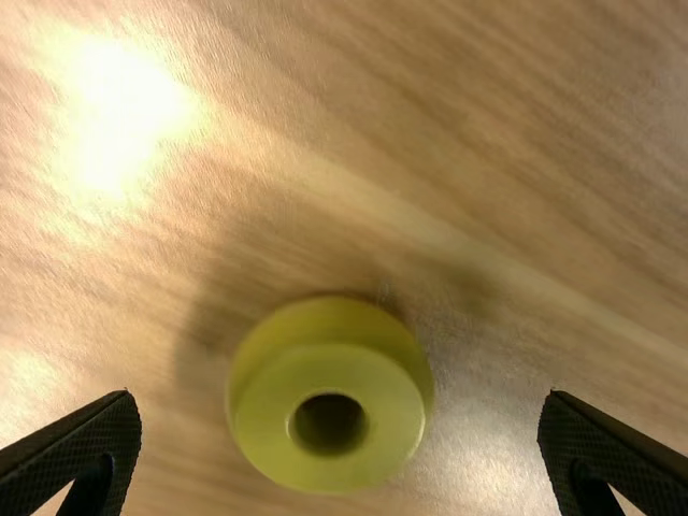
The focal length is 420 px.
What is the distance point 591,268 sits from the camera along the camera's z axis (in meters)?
0.105

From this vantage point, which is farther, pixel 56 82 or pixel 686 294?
pixel 686 294

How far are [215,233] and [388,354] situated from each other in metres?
0.048

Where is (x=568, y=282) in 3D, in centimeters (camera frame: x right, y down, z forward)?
(5.9, 0.6, 10.6)

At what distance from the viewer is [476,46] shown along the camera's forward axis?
0.282ft

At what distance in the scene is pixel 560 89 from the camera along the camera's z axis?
0.090 metres

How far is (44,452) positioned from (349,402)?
0.060 meters

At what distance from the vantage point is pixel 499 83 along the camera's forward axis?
8.9cm

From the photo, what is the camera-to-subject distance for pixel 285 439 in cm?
9.3

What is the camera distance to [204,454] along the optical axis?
0.120 metres

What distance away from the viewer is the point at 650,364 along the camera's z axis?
11.6 cm

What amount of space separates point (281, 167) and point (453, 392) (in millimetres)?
77

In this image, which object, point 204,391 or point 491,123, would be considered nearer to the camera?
point 491,123

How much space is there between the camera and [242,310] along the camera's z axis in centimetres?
10.5

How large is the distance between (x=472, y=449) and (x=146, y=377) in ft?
0.313

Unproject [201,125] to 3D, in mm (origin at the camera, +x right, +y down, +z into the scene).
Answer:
(-29, -29, 89)

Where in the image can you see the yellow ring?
(263, 434)
